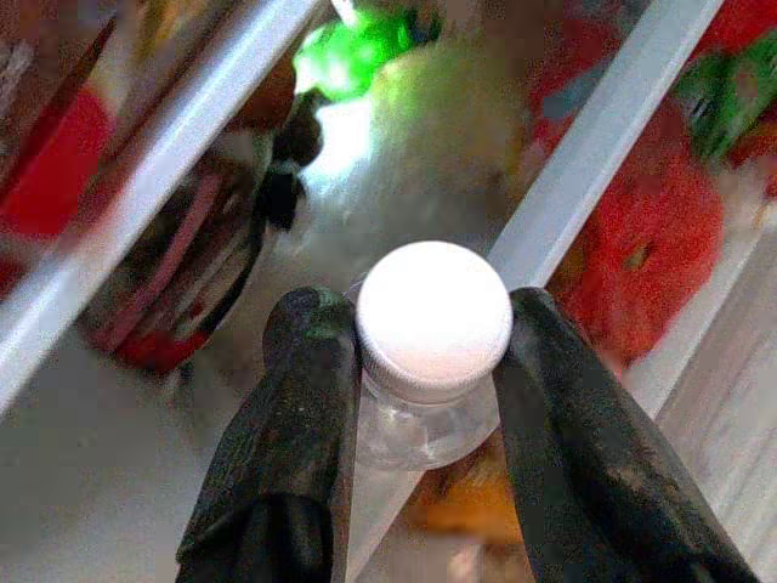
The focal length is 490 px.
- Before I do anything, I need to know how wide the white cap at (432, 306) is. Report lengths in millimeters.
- 28 mm
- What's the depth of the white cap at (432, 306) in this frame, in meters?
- 0.09 m
